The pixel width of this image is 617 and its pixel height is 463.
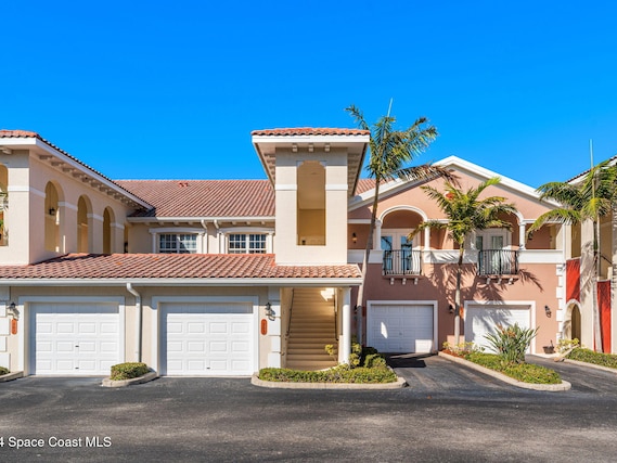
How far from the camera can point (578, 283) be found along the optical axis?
19346mm

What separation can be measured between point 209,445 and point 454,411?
5.32 meters

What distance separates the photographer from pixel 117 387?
511 inches

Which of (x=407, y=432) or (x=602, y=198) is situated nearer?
(x=407, y=432)

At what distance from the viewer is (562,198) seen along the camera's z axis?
17823 millimetres

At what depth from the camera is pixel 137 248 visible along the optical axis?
23343 millimetres

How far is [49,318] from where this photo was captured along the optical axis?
15.0 meters

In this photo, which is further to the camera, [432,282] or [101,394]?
[432,282]

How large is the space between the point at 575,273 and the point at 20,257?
2030 centimetres

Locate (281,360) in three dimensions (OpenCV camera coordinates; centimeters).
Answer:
(-82, 393, 1490)

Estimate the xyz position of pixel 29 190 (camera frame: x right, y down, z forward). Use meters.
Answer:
(-8.82, -1.30, 15.55)

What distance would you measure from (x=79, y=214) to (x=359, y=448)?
59.4 ft

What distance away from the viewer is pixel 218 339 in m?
14.9

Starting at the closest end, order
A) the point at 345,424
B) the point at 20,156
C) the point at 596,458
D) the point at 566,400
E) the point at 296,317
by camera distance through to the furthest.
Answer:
1. the point at 596,458
2. the point at 345,424
3. the point at 566,400
4. the point at 20,156
5. the point at 296,317

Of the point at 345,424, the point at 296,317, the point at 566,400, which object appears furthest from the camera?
the point at 296,317

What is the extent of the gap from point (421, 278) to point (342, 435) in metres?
12.6

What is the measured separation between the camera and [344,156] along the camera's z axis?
15.9 metres

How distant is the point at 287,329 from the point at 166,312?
4920 mm

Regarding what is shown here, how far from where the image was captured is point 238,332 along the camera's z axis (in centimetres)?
1488

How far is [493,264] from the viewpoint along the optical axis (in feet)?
67.2

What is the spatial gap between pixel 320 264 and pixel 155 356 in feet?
18.8

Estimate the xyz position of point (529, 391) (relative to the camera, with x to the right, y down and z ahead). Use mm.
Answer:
(5684, 4123, 12546)
